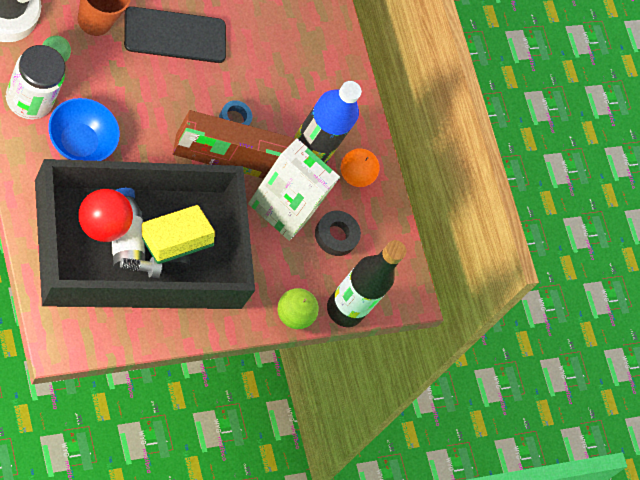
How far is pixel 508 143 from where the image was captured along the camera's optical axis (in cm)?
442.7

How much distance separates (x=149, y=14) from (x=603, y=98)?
1.615 metres

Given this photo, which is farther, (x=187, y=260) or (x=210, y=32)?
(x=210, y=32)

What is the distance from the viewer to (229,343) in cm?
303.4

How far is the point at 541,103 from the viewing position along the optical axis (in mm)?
4494

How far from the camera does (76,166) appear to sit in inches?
117.64

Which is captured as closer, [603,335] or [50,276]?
[50,276]

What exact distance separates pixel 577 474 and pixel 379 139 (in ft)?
2.545

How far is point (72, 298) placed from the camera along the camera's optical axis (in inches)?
116.14

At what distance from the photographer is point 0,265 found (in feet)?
12.989

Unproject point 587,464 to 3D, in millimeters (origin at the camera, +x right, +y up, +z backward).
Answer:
(350, -293, -2690)

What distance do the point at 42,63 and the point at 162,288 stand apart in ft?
1.228

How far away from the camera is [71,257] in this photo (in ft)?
9.869

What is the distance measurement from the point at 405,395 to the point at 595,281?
962 millimetres

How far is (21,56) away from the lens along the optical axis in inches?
117.74

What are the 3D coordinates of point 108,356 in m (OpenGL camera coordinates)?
(-0.305, -0.168, -2.968)

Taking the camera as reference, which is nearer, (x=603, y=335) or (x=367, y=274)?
(x=367, y=274)
